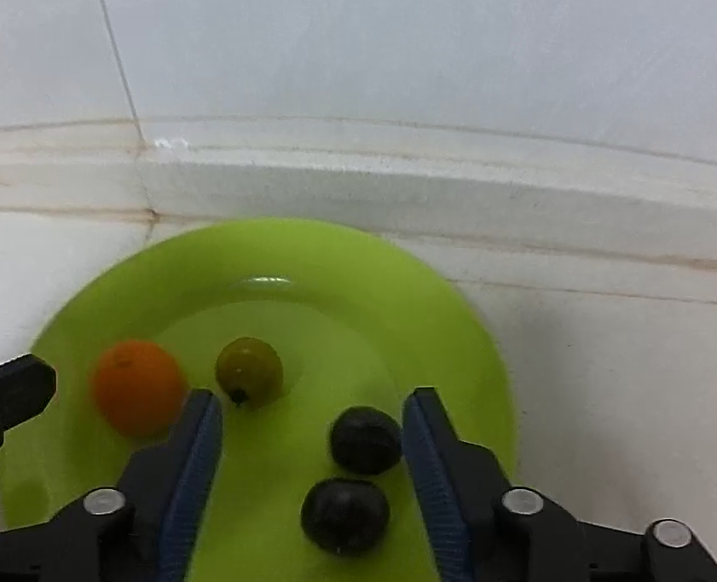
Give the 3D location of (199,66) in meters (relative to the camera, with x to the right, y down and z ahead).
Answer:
(-0.080, -0.115, 0.243)

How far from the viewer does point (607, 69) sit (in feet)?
0.70

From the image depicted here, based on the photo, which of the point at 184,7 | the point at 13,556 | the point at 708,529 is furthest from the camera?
the point at 184,7

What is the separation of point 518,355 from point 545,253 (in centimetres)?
7.2

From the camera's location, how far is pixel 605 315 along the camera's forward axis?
25.1cm

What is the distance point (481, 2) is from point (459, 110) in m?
0.06

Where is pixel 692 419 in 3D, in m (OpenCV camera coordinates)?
(0.159, 0.062, 0.208)

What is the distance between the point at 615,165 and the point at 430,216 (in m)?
0.10

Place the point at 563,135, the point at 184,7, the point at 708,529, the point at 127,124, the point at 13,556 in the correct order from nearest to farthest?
the point at 13,556
the point at 708,529
the point at 184,7
the point at 563,135
the point at 127,124

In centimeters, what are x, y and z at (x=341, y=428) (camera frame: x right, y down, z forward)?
(-0.6, 4.9, 18.5)

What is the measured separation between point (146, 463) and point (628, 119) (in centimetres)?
25.4

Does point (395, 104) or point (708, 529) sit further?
point (395, 104)

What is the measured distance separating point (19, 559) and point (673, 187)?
1.004ft

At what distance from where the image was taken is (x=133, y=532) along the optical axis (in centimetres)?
7.2

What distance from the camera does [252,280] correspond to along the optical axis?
10.16 inches

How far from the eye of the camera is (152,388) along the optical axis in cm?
19.2

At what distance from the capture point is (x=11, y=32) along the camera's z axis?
22.9 centimetres

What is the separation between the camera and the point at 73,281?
0.28 m

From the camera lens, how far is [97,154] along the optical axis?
284 millimetres

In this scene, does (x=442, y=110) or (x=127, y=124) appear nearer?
(x=442, y=110)

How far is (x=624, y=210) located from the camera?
25.4cm

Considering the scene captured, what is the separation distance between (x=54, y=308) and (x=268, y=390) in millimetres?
147

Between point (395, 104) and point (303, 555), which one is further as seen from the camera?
point (395, 104)
